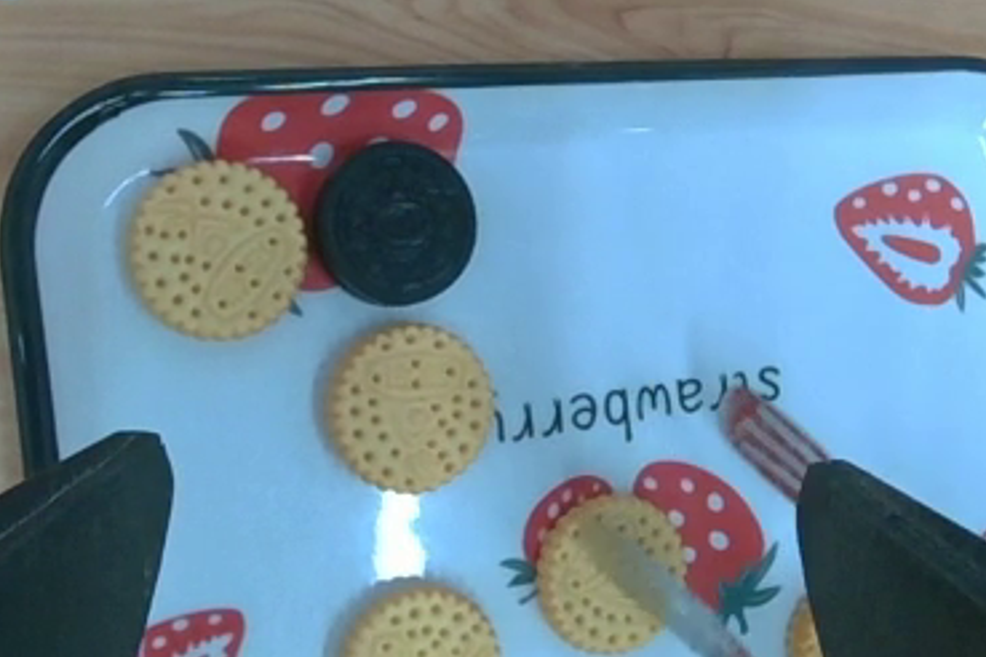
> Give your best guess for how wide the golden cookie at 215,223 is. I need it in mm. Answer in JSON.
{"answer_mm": 46}
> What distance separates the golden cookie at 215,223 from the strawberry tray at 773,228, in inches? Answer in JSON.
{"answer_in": 7.2}
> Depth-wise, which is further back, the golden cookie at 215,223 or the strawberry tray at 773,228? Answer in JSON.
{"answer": "strawberry tray"}
